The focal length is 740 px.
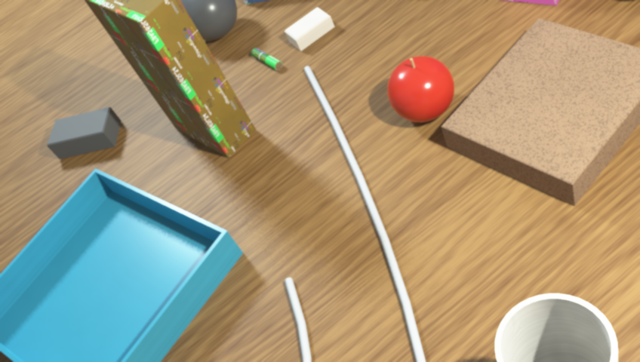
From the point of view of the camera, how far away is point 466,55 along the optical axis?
2.347 feet

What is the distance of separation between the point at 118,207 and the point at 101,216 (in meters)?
0.020

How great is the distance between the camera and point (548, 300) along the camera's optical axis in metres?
0.431

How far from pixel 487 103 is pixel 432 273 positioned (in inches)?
6.21

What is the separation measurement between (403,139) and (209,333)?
0.803 feet

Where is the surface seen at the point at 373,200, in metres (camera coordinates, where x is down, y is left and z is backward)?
(0.017, -0.046, -0.638)

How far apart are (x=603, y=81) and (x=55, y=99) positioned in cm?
62.9

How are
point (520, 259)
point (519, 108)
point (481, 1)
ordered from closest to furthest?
1. point (520, 259)
2. point (519, 108)
3. point (481, 1)

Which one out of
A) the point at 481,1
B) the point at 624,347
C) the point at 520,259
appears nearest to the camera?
the point at 624,347

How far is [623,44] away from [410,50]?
0.677ft

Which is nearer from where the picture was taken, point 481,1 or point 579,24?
point 579,24

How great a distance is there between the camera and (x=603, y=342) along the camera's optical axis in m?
0.431

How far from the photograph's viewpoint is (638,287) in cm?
52.0

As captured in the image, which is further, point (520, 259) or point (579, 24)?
point (579, 24)

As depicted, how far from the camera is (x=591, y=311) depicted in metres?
0.417

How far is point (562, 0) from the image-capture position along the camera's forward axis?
2.359ft

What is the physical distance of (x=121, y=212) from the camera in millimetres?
733

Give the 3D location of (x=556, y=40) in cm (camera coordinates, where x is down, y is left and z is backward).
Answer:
(-12.4, -20.9, -64.9)

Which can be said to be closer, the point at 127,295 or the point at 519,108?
the point at 519,108

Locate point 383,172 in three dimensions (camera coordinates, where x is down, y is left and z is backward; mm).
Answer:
(-8, -57, -660)

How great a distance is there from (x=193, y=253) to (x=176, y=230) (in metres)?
0.037

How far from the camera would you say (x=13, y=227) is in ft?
2.552

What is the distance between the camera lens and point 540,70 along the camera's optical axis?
2.078 ft
